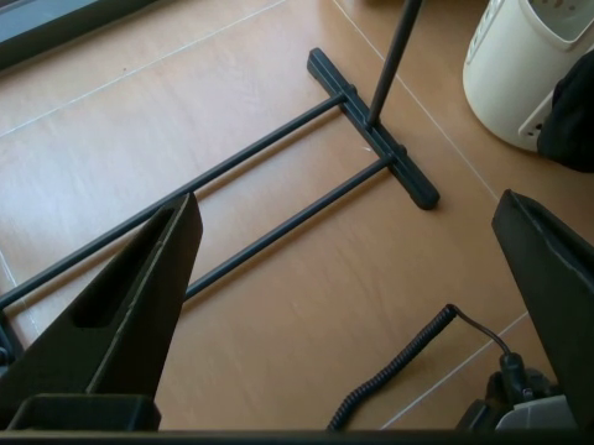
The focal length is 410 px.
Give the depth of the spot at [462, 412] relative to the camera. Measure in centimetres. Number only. 65.6
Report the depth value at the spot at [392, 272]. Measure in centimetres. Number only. 72.2
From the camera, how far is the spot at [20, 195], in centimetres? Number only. 75.0
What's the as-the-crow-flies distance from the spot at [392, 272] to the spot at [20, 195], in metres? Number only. 0.680
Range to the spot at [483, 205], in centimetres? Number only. 76.1
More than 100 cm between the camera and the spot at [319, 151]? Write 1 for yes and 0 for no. 0
